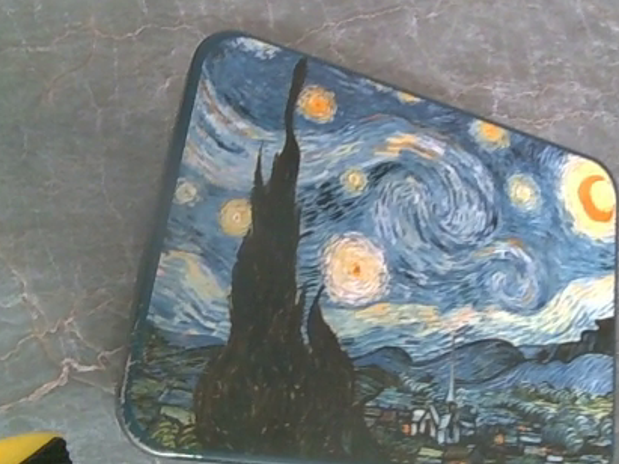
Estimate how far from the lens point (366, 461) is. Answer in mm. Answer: 174
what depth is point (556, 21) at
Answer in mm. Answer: 349
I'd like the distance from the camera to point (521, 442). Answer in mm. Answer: 194
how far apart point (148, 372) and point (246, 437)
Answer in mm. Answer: 32
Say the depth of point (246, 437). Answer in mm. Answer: 164
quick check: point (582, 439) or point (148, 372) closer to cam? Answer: point (148, 372)
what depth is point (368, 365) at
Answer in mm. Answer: 181
